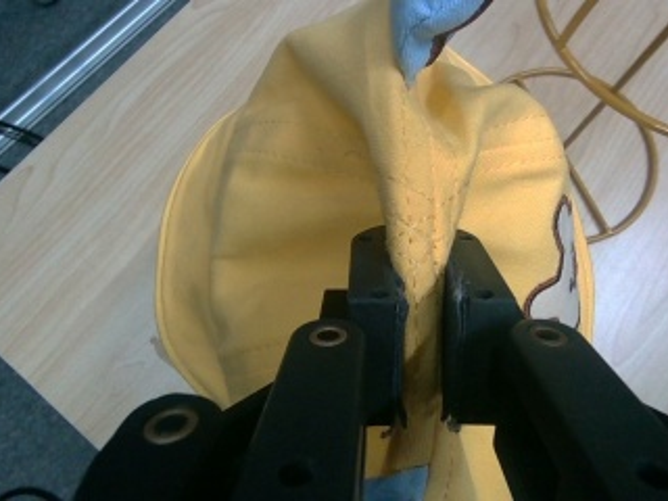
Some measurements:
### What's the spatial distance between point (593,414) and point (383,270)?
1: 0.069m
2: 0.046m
2

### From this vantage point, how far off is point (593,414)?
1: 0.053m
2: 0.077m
1

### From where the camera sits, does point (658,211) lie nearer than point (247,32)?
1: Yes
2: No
1

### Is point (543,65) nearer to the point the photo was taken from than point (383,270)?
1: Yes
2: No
2

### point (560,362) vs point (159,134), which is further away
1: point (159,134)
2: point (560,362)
1

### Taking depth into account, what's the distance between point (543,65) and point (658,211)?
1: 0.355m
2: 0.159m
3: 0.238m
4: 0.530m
2

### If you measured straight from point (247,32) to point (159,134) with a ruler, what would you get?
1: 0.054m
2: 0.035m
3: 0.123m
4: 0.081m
3

